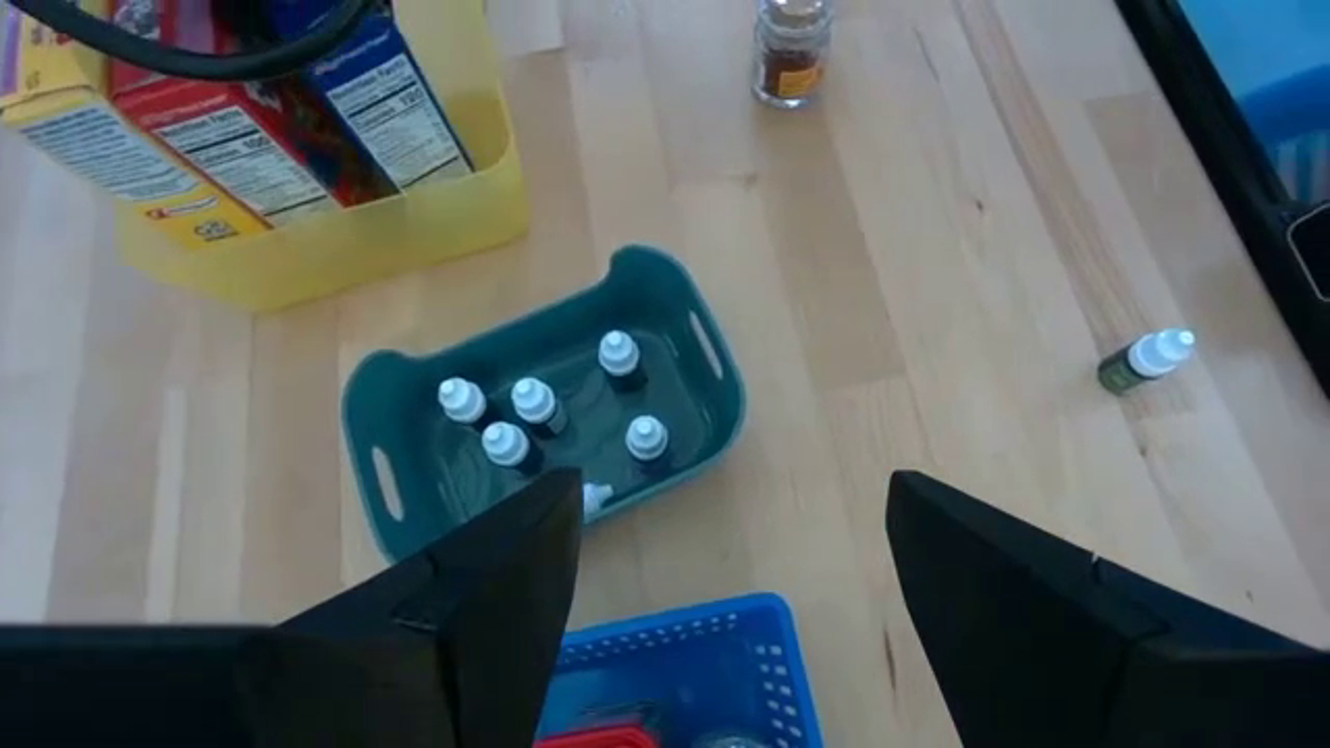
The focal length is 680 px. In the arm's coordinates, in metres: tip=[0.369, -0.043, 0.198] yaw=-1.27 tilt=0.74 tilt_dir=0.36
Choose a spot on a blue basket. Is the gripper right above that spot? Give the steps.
Blue basket: at (703, 657)
Going straight down, the gripper lands at: (722, 598)
Gap right in the image ≈ -0.009 m
Gap up in the image ≈ -0.025 m
Image right, in the arm's axes = (cos(yaw), sin(yaw)) = (cos(-1.27), sin(-1.27)) = (0.296, -0.955)
Image up, in the arm's axes = (-sin(yaw), cos(yaw)) = (0.955, 0.296)
Move = gap right · image right + gap up · image up = -0.009 · (0.296, -0.955) + (-0.025) · (0.955, 0.296) = (-0.027, 0.001) m
Target = tip + move = (0.369, -0.043) + (-0.027, 0.001) = (0.342, -0.042) m
Length of the move = √((-0.027)² + 0.001²) = 0.027 m
Lined up (within 0.02 m)? 0.027 ≥ 0.02, so no
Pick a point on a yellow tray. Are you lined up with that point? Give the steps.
Yellow tray: at (358, 246)
Going straight down, the gripper lands at: (722, 598)
Gap right in the image ≈ -0.173 m
Gap up in the image ≈ 0.161 m
Image right, in the arm's axes = (cos(yaw), sin(yaw)) = (cos(-1.27), sin(-1.27)) = (0.296, -0.955)
Image up, in the arm's axes = (-sin(yaw), cos(yaw)) = (0.955, 0.296)
Move = gap right · image right + gap up · image up = -0.173 · (0.296, -0.955) + 0.161 · (0.955, 0.296) = (0.103, 0.213) m
Target = tip + move = (0.369, -0.043) + (0.103, 0.213) = (0.472, 0.170) m
Length of the move = √(0.103² + 0.213²) = 0.237 m
Lined up (within 0.02 m)? 0.237 ≥ 0.02, so no
